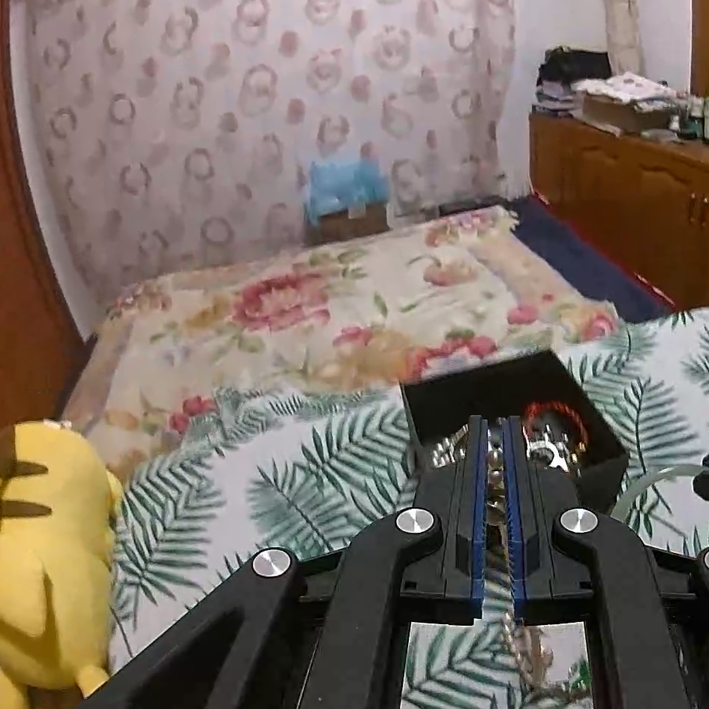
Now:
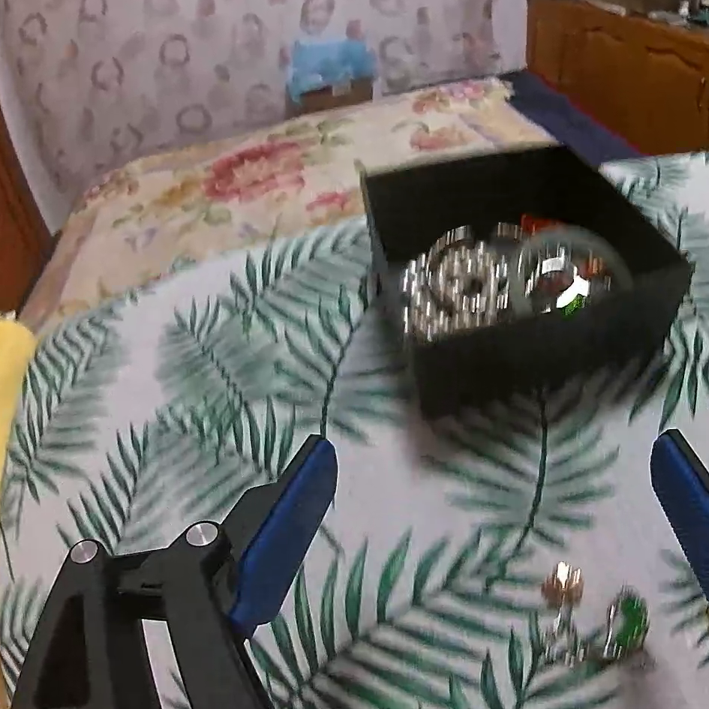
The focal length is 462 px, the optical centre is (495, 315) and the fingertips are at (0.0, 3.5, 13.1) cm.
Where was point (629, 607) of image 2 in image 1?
[582, 668]
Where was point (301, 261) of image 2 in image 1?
[356, 436]
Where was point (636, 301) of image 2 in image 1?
[593, 478]
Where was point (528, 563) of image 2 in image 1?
[521, 642]
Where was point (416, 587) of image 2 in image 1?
[449, 657]
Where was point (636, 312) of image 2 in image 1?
[595, 482]
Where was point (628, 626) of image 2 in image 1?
[581, 678]
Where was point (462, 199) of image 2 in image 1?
[474, 396]
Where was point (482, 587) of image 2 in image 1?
[490, 657]
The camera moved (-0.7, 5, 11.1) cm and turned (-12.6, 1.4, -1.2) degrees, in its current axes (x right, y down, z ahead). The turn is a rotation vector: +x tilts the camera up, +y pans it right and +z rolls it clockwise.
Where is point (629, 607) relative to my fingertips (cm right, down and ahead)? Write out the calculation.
Same point in image 1: (582, 668)
Lens distortion: too large to triangulate
Depth: about 14.2 cm
Right of the camera: about 5.0 cm
Down from the camera: about 10.9 cm
From the fingertips = (right, down, depth) - fingertips = (5.0, 10.9, 14.2) - (0.0, 3.5, 13.1) = (5.0, 7.4, 1.1) cm
Is that point where the fingertips would close? no
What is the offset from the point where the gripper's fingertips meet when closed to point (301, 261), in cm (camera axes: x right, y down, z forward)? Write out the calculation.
Same point in image 1: (356, 436)
Lens distortion: too large to triangulate
Depth: about 27.1 cm
Right of the camera: about -12.2 cm
Down from the camera: about -3.4 cm
From the fingertips = (right, down, depth) - fingertips = (-12.2, -3.4, 27.1) - (0.0, 3.5, 13.1) = (-12.2, -6.9, 14.0) cm
Is that point where the fingertips would close? no
